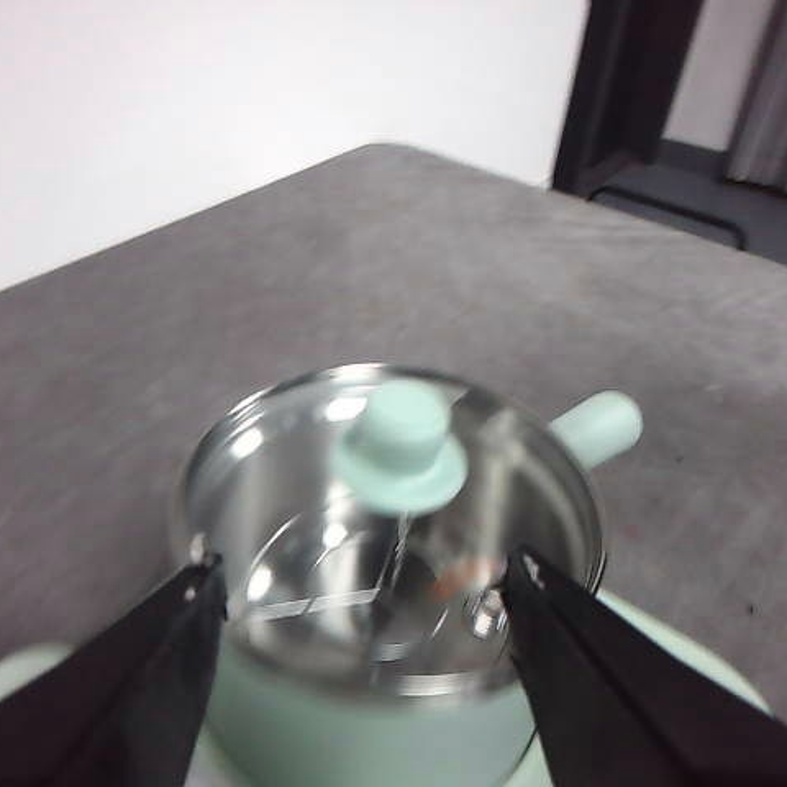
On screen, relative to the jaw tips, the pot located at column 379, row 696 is lower.
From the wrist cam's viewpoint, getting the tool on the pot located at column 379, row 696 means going down.
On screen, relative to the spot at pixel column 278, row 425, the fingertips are lower.
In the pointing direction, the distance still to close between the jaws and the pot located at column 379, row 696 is 72 mm.
